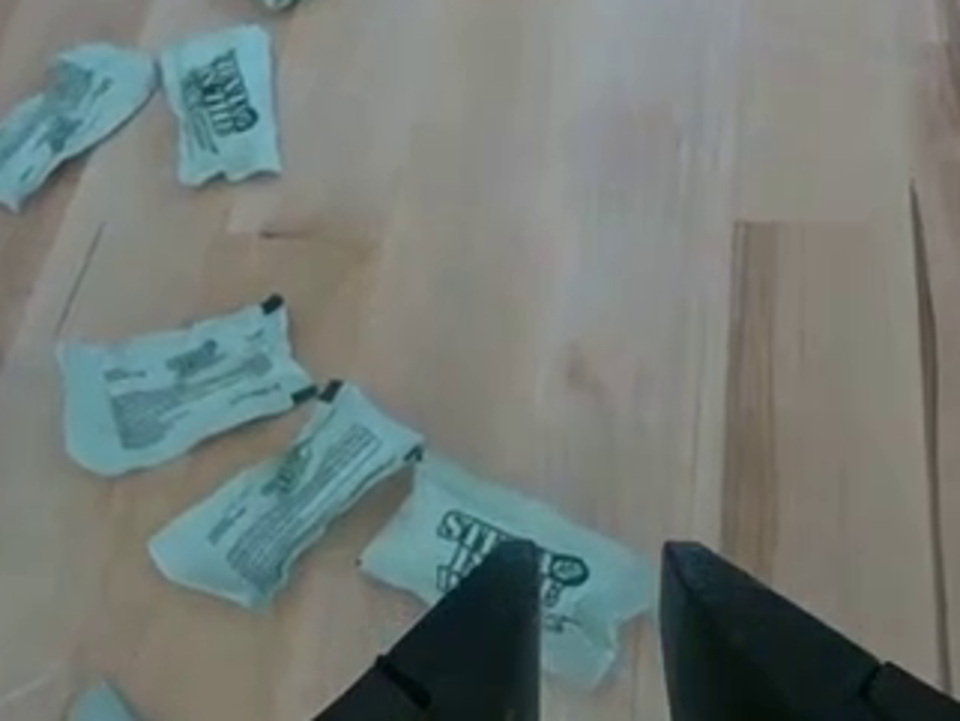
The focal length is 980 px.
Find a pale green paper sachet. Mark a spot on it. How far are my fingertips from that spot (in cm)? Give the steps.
Where the fingertips would meet: at (621, 594), depth ~ 10.9 cm
Pale green paper sachet: at (168, 387), depth ~ 23.0 cm
Forward = object depth - fingertip depth = 23.0 - 10.9 = 12.1 cm
Right of the fingertips ~ -9.5 cm
Down from the fingertips ~ -2.8 cm
Distance = sqrt(forward**2 + right**2 + down**2) = sqrt(12.1**2 + (-9.5)**2 + (-2.8)**2) = 15.6 cm
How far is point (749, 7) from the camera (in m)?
0.276
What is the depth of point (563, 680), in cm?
19.5
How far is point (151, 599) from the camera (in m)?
0.210
